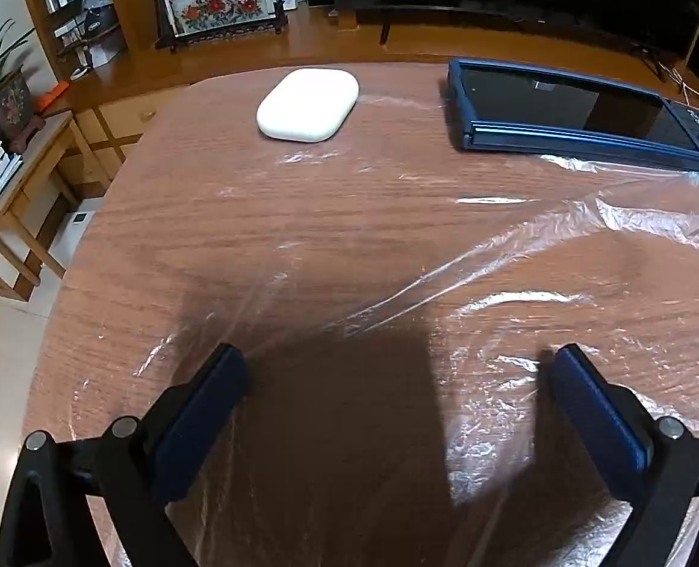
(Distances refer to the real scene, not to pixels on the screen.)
Query: Say how far point (669, 195) is from point (128, 374). No need to be exact. Spell it out.
Result: twenty-six centimetres
Query: What distance is point (669, 195) from the camera at? No need to be exact. Spell it out.
Result: fourteen centimetres
Query: I wonder if point (128, 374) is further away from the camera than point (260, 18). Answer yes or no.
Result: no
Query: Say the depth of point (88, 177). No need to be exact. Spell it out.
Result: one hundred thirty-one centimetres
Query: How much greater is the camera distance to point (160, 27) than to point (514, 248)? No need to be exact. Spell it out.
Result: eighty-six centimetres
